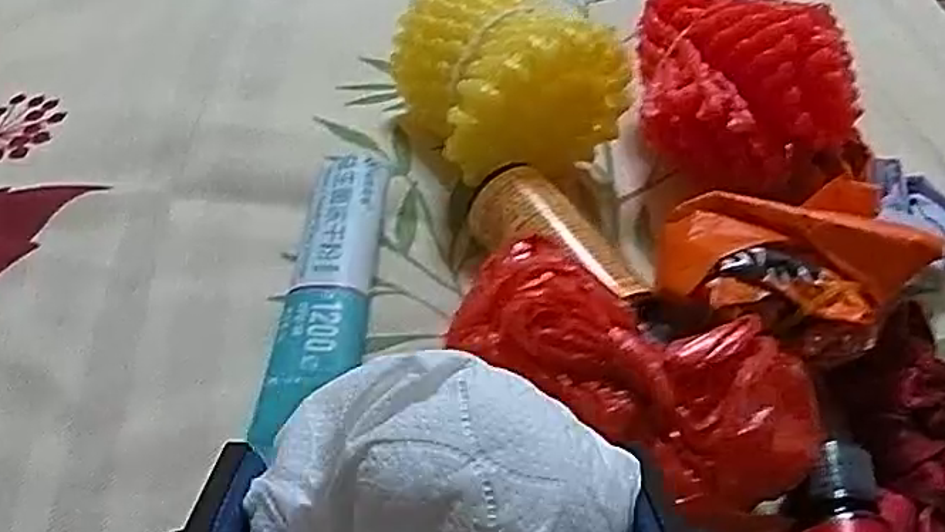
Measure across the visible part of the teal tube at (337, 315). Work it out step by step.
True span ≈ 2.1 cm
Endpoints: (283, 301), (368, 324)
Span in the image = √((368 − 283)² + (324 − 301)²) = 88 px
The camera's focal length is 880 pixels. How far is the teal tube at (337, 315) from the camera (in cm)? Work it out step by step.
Distance from the camera = focal length × true span ÷ span in the image = 880 × 2.1 ÷ 88 = 21.0 cm
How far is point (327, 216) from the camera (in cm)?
21.9
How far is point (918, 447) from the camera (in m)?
0.16
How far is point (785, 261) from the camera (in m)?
0.18
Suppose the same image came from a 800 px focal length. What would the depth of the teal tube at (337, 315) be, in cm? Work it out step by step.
Distance from the camera = focal length × true span ÷ span in the image = 800 × 2.1 ÷ 88 = 19.1 cm
